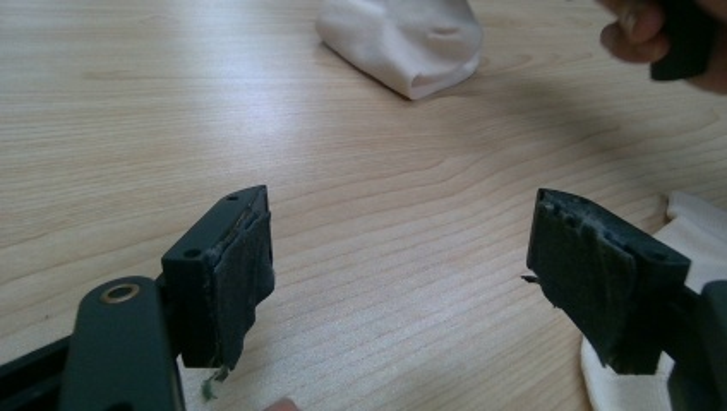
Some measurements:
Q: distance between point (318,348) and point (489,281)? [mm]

~71 millimetres

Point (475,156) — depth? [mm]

~196 millimetres

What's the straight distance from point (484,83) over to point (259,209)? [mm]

~216 millimetres

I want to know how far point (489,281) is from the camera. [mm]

~144 millimetres

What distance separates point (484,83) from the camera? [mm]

~255 millimetres

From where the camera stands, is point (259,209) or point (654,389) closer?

Point (259,209)

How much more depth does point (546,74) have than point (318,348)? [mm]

~175 millimetres

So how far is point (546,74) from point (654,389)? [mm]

~236 millimetres

